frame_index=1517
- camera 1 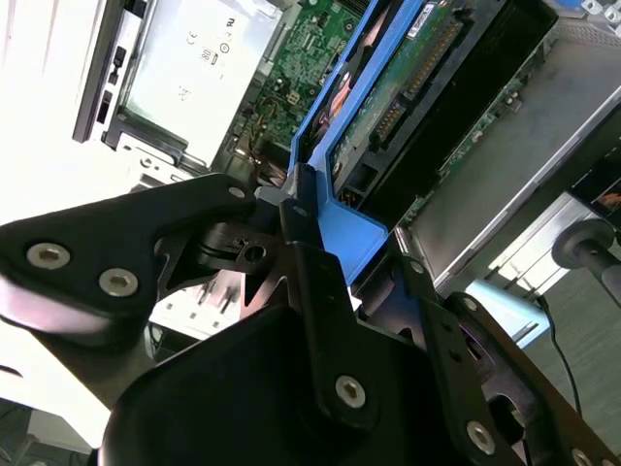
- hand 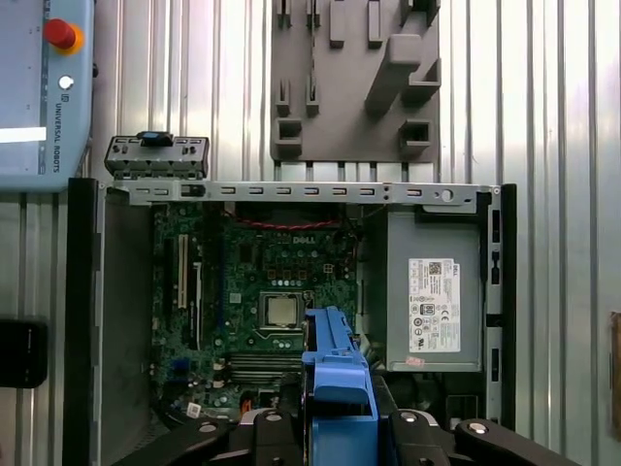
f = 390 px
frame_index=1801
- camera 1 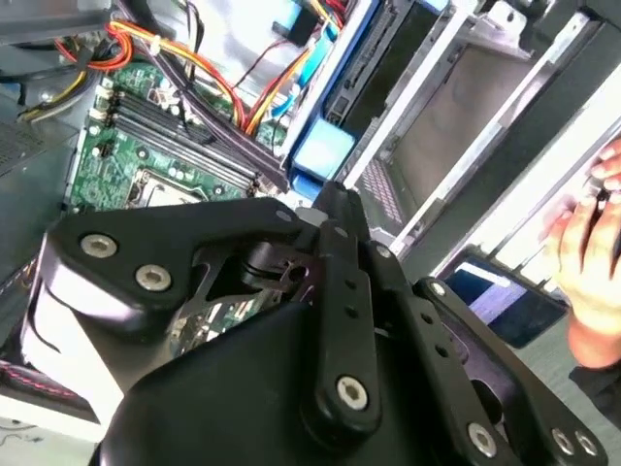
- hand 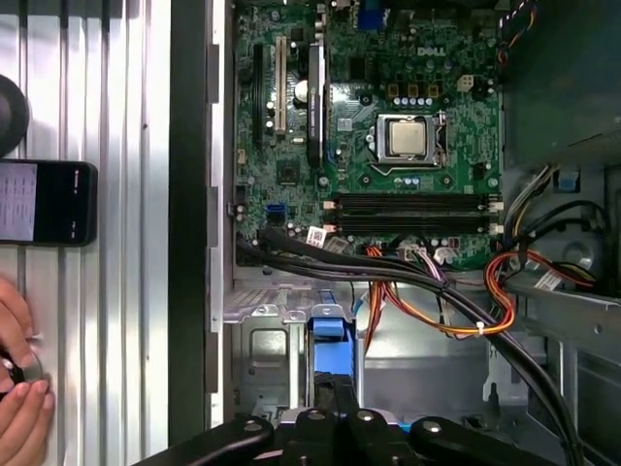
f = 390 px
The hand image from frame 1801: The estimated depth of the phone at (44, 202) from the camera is 35.2 centimetres.
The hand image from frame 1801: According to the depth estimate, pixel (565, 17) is 27.5 centimetres from the camera.
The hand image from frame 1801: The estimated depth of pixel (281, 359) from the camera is 36.2 centimetres.
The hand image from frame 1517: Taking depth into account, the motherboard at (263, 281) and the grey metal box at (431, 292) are 20.9 centimetres apart.
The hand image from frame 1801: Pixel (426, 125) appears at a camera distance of 34.8 centimetres.
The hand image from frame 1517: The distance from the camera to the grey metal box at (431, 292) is 31.8 centimetres.
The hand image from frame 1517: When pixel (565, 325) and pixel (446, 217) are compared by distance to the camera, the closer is pixel (446, 217).
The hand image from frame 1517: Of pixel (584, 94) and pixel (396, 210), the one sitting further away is pixel (584, 94).
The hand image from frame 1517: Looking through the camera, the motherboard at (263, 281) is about 45.6 centimetres away.
